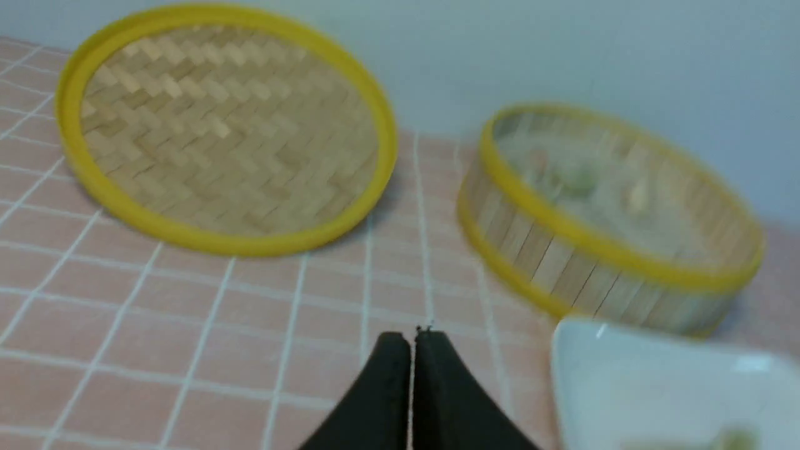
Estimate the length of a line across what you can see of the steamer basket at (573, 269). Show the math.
Actual size ≈ 23.3 cm
Edge pixels: (471, 165), (740, 288)
Size in the image = √((740 - 471)² + (288 - 165)²) = 296 px
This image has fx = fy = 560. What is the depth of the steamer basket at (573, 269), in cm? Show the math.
Distance = focal length · actual size / size in the image = 560 · 23.3 / 296 = 44.1 cm
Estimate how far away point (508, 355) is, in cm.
40.5
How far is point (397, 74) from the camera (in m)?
0.603
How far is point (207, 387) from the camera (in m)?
0.305
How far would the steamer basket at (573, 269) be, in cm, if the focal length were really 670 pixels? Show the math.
Distance = focal length · actual size / size in the image = 670 · 23.3 / 296 = 52.7 cm
